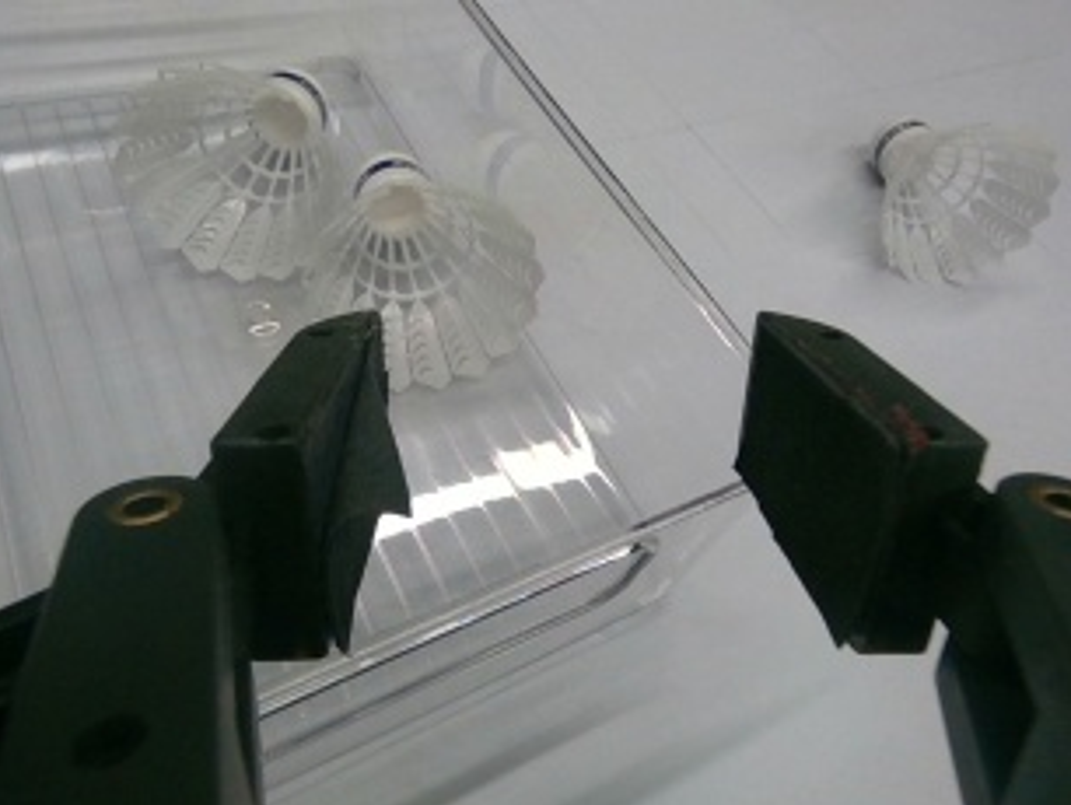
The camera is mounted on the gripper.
If motion from the white feathered shuttlecock at column 967, row 176's position to the white feather shuttlecock at column 225, row 162's position continued one more equal step, would it end up to the right or left of the white feather shuttlecock at column 225, row 162? left
If the white feathered shuttlecock at column 967, row 176 were moved to the other side of the white feather shuttlecock at column 225, row 162, which way would it travel in the picture, right or left? left
